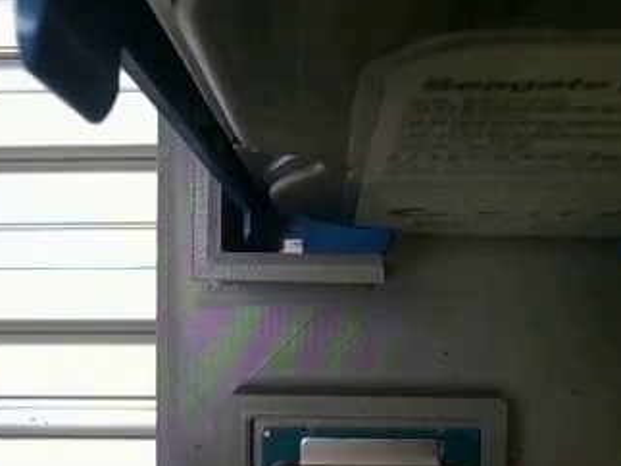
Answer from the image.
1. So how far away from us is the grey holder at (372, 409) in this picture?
Depth: 15.5 cm.
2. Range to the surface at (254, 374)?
The depth is 16.5 cm.
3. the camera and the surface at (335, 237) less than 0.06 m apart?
nope
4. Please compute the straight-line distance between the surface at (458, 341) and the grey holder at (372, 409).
Roughly 2.5 cm in a straight line.
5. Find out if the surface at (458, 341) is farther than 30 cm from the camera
nope
